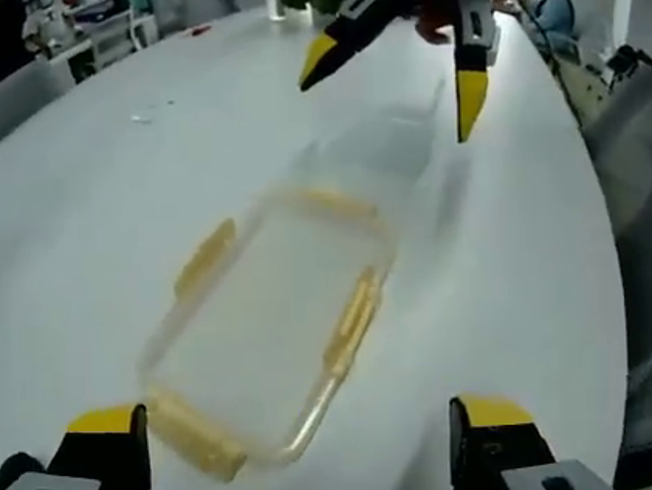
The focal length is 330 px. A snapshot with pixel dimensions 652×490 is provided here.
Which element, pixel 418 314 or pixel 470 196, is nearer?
pixel 418 314

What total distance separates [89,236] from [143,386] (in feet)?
0.57

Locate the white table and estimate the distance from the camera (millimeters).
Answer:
(75,236), 253 millimeters

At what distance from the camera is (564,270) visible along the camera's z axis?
0.21 m

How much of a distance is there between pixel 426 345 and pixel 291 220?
13.5 cm

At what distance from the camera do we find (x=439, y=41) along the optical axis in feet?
0.87

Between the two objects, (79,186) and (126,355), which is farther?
(79,186)

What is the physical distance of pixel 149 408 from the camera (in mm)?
154

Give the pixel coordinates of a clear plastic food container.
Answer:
[268,329]

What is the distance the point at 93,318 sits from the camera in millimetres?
194

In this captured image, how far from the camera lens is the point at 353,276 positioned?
0.706ft

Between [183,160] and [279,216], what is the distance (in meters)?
0.15

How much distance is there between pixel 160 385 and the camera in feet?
0.54

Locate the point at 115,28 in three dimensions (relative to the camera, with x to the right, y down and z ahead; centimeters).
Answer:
(-179.7, -194.0, 197.5)

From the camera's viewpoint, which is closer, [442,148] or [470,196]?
[470,196]

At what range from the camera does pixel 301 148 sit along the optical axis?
0.32 metres

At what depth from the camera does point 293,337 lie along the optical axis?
18.7 centimetres

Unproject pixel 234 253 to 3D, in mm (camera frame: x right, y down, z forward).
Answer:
(-66, 6, 231)

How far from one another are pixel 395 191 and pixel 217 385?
0.20m
